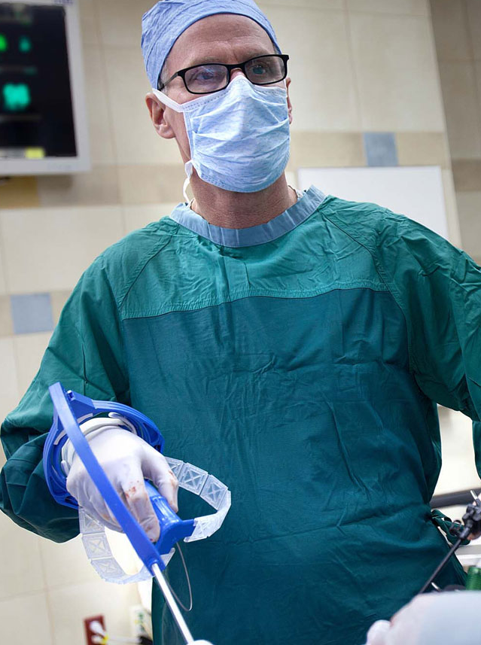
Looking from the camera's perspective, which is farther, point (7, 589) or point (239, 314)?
point (7, 589)

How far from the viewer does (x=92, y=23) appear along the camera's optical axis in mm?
3027

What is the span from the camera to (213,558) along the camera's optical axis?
3.49 ft

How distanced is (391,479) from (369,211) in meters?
0.44

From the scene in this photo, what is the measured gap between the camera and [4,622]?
2725mm

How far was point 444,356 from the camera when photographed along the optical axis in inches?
45.2

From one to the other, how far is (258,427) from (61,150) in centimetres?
197

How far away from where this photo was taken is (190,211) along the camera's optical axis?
132 cm

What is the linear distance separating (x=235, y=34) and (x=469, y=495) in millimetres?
1680

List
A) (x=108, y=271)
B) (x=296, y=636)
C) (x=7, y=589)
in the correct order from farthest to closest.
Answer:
1. (x=7, y=589)
2. (x=108, y=271)
3. (x=296, y=636)

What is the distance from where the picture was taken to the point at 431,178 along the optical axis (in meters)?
3.14

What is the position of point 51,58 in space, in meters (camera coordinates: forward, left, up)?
(2.75, 0.69, 0.96)

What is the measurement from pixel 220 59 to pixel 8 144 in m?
1.67

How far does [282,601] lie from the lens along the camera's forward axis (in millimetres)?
1034

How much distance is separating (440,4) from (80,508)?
3.47 metres

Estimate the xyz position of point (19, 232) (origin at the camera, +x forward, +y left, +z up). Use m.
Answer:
(2.86, 0.84, 0.34)

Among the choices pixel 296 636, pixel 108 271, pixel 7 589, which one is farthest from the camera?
pixel 7 589

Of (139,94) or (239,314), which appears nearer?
(239,314)

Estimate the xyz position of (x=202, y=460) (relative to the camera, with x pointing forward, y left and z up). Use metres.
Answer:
(1.08, 0.06, -0.20)

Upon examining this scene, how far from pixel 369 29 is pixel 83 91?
119 centimetres

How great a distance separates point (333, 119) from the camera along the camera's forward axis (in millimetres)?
3018

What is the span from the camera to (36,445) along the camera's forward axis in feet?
3.44

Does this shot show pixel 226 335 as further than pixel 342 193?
No
